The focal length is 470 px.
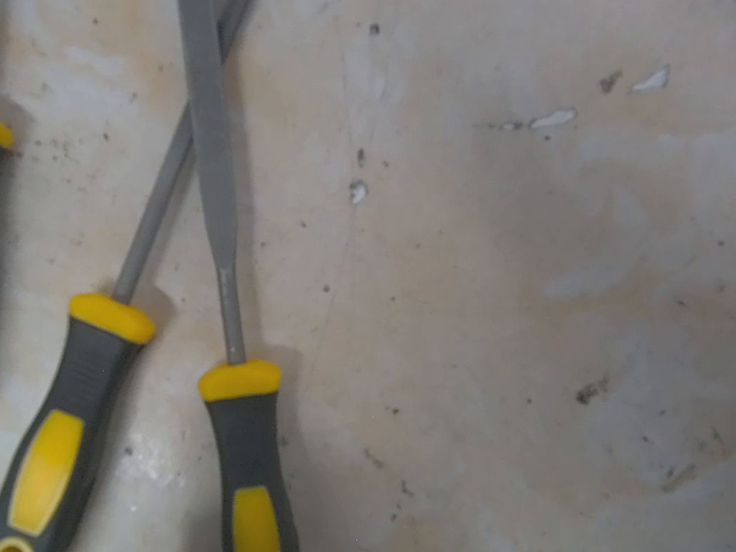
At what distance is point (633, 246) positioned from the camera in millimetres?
112

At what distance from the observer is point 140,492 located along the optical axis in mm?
90

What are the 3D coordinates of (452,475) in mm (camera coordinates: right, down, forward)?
(17, 40, 104)

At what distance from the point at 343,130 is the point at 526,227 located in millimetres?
43

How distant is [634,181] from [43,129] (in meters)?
0.124

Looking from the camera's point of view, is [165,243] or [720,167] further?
[720,167]

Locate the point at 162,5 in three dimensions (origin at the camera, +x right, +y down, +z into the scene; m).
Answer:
(-0.043, -0.052, 0.094)

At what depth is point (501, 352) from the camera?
10.7 cm

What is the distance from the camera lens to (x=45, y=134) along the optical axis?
89mm

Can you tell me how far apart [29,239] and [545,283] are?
0.109 m

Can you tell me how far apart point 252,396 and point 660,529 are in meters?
0.092

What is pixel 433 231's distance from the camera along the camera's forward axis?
4.11 inches

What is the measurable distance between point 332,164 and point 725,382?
0.094 meters

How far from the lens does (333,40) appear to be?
0.101 m

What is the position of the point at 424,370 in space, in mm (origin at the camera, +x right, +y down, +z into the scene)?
(11, 19, 104)

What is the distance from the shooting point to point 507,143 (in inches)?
4.23

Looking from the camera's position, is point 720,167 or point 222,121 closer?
point 222,121

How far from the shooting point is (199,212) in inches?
3.74

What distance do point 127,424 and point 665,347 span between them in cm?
11.5

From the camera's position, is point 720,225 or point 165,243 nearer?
point 165,243

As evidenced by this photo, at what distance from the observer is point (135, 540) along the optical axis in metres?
0.090
